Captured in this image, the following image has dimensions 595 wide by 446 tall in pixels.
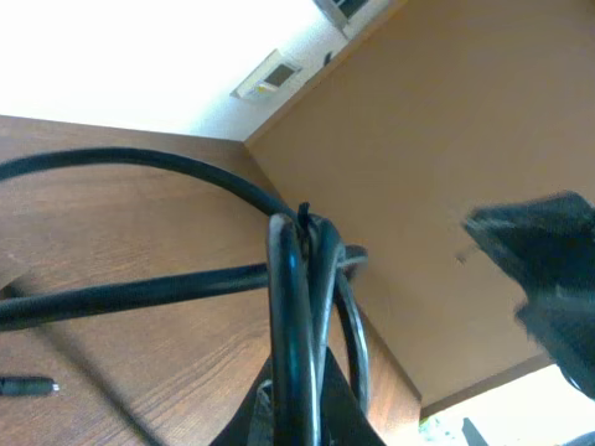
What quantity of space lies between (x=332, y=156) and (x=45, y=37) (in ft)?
2.211

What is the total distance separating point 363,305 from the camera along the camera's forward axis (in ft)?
3.384

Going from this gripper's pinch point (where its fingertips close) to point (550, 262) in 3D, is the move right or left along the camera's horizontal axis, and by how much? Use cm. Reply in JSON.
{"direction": "right", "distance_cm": 14.4}

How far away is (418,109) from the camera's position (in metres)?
0.927

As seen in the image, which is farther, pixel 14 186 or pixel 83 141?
pixel 83 141

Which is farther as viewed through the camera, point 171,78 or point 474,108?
point 474,108

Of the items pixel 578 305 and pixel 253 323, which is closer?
pixel 578 305

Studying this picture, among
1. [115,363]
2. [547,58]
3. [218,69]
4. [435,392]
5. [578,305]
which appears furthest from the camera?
[435,392]

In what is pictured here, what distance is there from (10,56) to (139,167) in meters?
0.244

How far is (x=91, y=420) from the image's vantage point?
1.234 ft

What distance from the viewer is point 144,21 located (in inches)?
20.82

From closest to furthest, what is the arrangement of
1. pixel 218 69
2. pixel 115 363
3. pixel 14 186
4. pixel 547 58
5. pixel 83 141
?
pixel 115 363 < pixel 14 186 < pixel 83 141 < pixel 218 69 < pixel 547 58

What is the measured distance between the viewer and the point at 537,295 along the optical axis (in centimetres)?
20.1

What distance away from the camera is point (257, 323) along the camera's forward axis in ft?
2.155

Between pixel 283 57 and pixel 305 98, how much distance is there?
0.217 m

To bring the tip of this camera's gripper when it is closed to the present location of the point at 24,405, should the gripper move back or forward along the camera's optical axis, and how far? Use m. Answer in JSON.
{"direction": "forward", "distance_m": 0.248}

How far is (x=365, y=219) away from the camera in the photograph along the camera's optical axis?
1.006m

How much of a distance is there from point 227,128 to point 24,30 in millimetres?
537

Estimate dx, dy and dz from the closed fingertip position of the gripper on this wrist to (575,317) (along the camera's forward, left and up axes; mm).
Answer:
(101, -138, -14)

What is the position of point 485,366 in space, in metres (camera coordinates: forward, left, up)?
(0.933, -0.445, -0.339)

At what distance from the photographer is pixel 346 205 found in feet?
3.345

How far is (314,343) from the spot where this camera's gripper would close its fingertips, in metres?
0.031

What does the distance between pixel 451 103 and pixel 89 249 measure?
78.4 cm

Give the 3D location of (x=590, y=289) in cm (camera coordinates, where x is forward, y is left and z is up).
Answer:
(19.8, -14.9, -3.4)

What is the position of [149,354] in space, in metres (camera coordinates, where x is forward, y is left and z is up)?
(0.467, 0.170, -0.152)

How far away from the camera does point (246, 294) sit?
0.683 meters

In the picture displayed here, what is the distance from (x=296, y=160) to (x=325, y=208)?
147 millimetres
